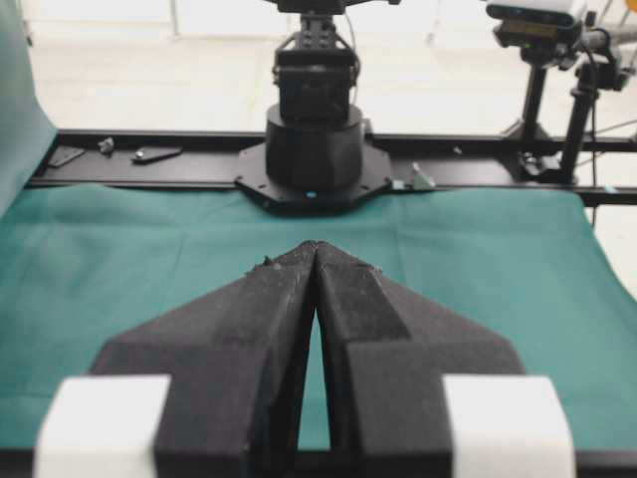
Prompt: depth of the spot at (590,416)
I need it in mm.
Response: 468

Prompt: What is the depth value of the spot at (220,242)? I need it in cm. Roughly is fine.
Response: 61

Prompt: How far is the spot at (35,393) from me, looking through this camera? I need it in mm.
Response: 441

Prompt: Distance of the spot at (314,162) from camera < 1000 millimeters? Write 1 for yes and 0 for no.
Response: 1

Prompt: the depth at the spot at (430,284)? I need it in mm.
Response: 569

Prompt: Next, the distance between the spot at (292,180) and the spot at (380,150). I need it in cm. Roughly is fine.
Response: 17

